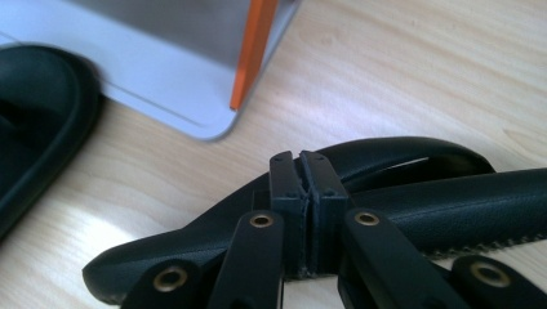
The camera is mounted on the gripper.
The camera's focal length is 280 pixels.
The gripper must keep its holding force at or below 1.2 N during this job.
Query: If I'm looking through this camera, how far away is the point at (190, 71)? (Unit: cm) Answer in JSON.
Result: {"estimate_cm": 22.8}
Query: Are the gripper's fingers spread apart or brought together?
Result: They are brought together, gripping something between them.
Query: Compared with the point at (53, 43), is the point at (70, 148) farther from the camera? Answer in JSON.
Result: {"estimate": false}
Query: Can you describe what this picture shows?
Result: A black gripper is holding a black slipper above a pale wood-grain surface, with part of another dark slipper at the left and a pale grey panel with an orange strip at the top.
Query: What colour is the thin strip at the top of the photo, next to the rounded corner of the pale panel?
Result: Orange
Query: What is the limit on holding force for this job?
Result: 1.2 N
